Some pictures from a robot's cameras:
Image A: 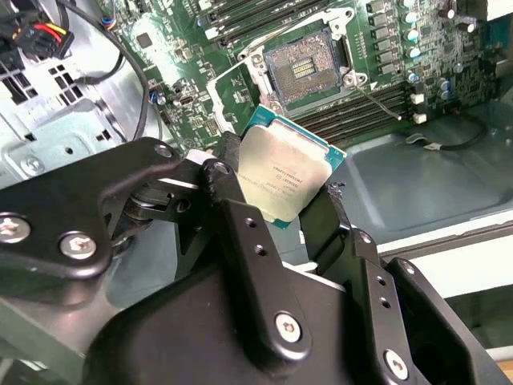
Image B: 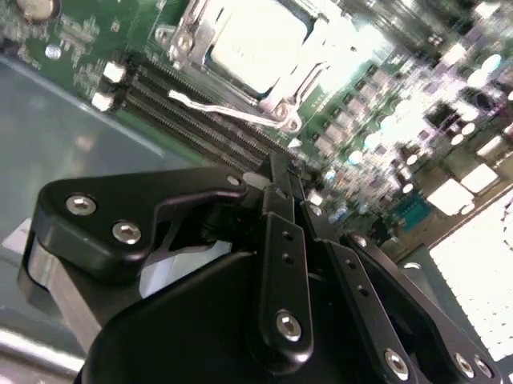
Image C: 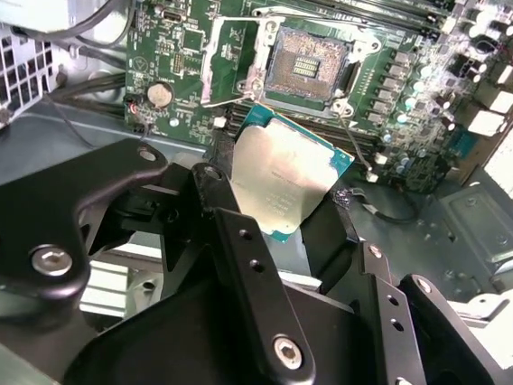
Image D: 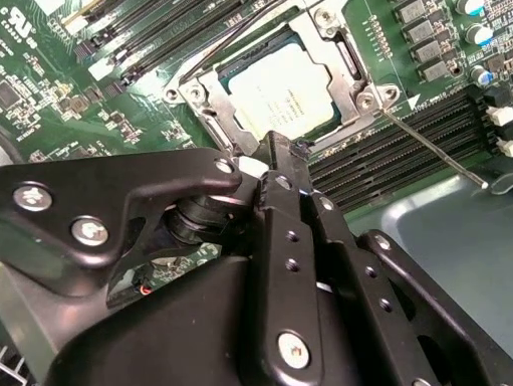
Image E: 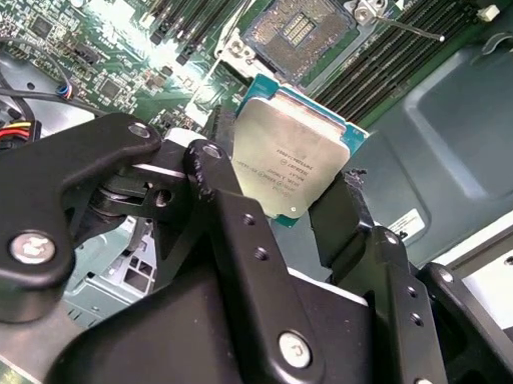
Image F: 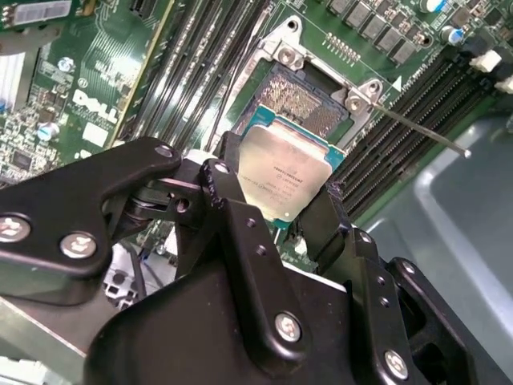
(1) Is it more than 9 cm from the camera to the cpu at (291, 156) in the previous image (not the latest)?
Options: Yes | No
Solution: Yes
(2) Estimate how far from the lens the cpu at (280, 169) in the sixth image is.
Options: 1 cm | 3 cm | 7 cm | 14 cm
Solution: 14 cm
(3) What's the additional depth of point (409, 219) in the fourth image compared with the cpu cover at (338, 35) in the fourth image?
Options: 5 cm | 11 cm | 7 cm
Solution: 5 cm
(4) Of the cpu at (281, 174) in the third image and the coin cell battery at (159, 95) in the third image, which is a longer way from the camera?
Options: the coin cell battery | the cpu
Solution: the coin cell battery
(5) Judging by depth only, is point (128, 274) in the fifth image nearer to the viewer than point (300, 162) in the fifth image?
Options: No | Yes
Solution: No
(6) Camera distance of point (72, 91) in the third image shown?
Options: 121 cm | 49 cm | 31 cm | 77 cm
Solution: 31 cm
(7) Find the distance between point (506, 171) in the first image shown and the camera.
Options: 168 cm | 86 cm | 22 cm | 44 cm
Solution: 22 cm
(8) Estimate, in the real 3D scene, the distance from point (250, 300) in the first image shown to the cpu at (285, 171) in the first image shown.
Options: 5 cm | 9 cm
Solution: 9 cm
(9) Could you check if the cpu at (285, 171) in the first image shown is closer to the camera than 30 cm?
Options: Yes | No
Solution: Yes
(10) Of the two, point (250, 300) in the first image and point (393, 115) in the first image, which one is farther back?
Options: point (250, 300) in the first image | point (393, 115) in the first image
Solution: point (393, 115) in the first image
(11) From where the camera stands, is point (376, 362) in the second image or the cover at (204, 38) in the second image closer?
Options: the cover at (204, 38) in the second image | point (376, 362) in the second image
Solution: point (376, 362) in the second image
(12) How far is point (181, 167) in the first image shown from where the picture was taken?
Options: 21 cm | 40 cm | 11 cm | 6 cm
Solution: 11 cm
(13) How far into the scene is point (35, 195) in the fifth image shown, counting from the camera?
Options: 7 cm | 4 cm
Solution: 7 cm
